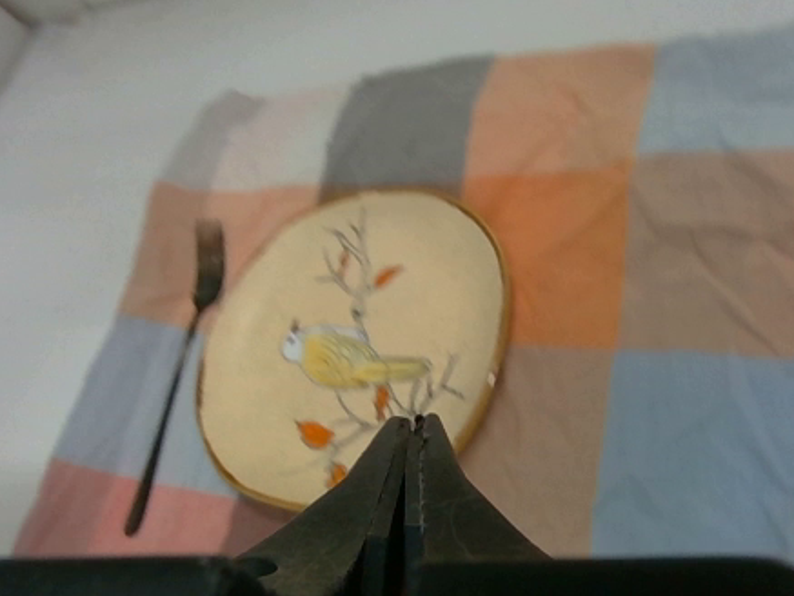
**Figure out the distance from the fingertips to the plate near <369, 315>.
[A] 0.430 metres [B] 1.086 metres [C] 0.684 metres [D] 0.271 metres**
D

